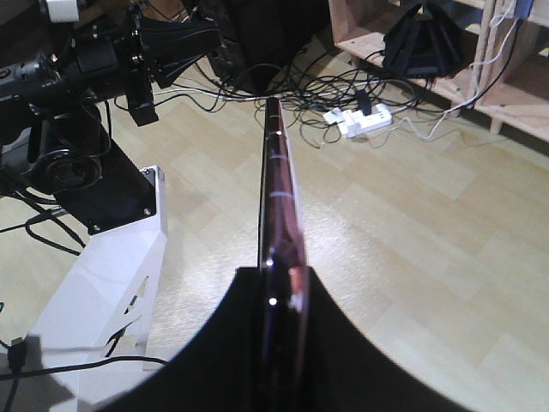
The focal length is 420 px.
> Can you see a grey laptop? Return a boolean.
false
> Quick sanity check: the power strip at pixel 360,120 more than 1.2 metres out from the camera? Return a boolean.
true
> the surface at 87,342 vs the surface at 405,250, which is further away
the surface at 405,250
